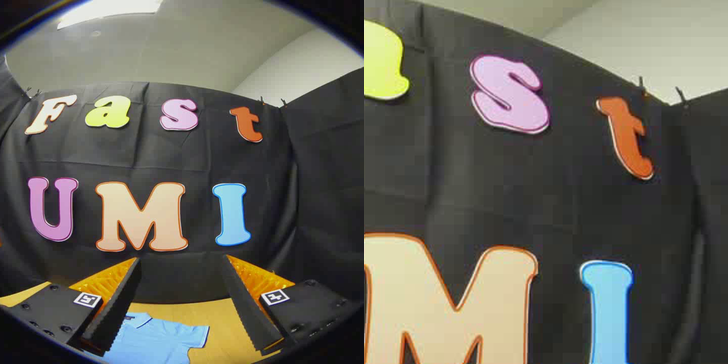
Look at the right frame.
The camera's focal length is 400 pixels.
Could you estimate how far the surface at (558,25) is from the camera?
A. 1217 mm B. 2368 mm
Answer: B.
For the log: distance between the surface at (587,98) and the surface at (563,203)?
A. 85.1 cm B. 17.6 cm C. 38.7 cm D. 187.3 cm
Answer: C.
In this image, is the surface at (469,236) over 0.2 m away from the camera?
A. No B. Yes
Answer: B.
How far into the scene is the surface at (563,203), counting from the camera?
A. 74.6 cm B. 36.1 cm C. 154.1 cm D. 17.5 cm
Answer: A.
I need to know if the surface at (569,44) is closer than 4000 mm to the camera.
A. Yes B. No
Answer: A.
